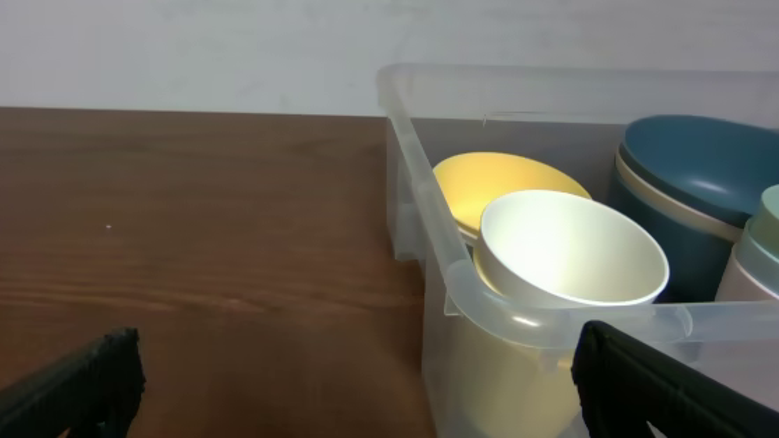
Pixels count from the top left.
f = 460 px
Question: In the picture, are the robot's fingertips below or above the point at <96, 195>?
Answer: below

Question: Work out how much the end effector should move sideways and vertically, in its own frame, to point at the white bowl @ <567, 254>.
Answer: right 10.4cm and down 5.1cm

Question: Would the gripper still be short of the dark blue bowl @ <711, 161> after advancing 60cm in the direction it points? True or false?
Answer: false

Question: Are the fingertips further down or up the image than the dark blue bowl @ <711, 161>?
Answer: down

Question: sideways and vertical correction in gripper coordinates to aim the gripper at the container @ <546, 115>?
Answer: right 17.4cm and down 4.5cm

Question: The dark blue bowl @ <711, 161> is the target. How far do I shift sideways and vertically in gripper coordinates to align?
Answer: right 31.3cm and down 7.7cm

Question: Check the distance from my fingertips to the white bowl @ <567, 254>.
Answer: 15.8cm

